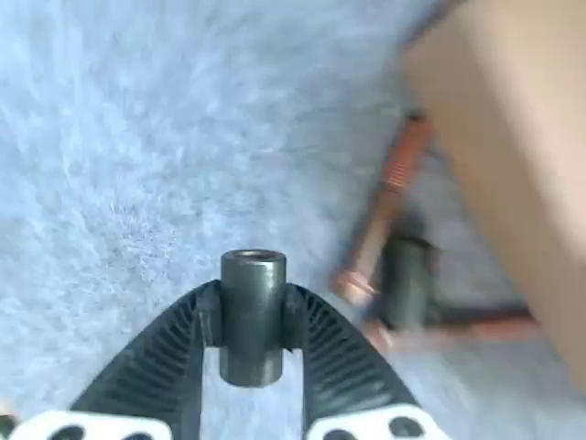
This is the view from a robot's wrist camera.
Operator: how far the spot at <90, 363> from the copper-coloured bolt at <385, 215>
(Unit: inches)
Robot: about 5.6 in
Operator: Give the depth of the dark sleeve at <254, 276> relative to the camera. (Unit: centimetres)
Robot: about 11.0 cm
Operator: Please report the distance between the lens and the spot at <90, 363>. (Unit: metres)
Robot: about 0.182 m
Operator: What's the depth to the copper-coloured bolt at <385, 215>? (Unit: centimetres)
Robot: about 17.7 cm
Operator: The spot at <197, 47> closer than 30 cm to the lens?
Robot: yes
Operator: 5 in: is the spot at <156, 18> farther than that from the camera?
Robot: yes
